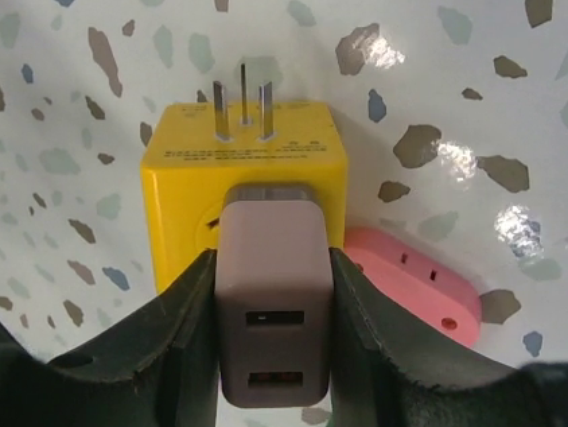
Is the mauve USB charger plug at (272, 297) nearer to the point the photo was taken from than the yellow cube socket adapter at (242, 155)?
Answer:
yep
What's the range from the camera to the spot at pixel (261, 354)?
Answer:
Roughly 4.9 in.
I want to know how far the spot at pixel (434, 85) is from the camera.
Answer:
Around 7.0 in.
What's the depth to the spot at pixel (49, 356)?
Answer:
Around 14.4 in.
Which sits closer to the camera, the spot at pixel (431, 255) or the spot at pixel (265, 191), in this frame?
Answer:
The spot at pixel (265, 191) is nearer the lens.
